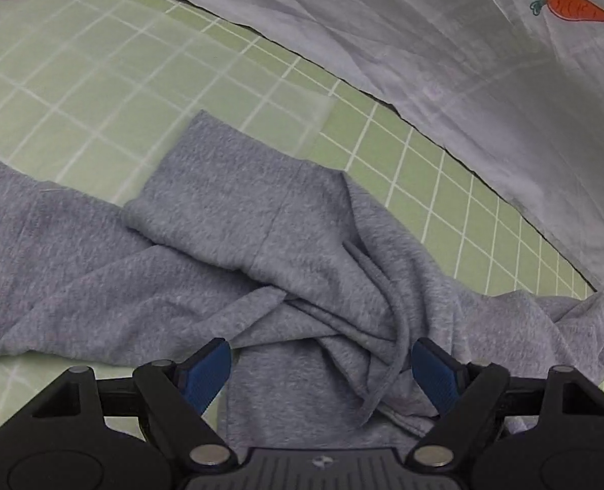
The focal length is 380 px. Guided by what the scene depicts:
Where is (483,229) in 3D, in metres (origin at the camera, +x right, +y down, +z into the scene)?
(0.159, -0.014, 0.309)

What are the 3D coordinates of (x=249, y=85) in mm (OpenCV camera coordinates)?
(-38, -115, 256)

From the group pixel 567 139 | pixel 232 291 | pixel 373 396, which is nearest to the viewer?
pixel 373 396

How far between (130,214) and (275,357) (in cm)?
10.5

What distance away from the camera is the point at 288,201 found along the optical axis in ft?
0.730

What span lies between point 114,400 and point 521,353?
0.720 feet

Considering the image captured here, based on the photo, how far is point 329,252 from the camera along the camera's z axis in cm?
19.5

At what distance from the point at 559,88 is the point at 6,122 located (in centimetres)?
41.5

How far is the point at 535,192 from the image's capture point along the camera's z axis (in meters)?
0.339

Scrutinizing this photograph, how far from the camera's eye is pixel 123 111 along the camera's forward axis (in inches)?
8.30

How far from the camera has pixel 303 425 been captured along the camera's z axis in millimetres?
183

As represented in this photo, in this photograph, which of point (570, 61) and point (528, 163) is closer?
point (570, 61)

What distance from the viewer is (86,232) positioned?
176mm

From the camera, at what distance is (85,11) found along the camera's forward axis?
0.723 feet

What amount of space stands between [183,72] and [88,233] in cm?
13.2

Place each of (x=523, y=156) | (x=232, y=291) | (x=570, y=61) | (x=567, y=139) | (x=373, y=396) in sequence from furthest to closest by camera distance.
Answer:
(x=523, y=156) > (x=567, y=139) > (x=570, y=61) > (x=232, y=291) > (x=373, y=396)

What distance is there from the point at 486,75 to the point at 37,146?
345 millimetres

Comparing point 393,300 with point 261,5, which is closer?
point 393,300

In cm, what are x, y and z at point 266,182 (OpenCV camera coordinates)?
(-2.2, -3.8, 22.8)

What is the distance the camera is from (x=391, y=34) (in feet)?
0.929

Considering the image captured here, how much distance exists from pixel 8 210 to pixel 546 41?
0.384 m

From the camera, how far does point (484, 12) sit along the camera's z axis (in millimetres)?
234

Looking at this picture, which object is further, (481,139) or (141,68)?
(481,139)
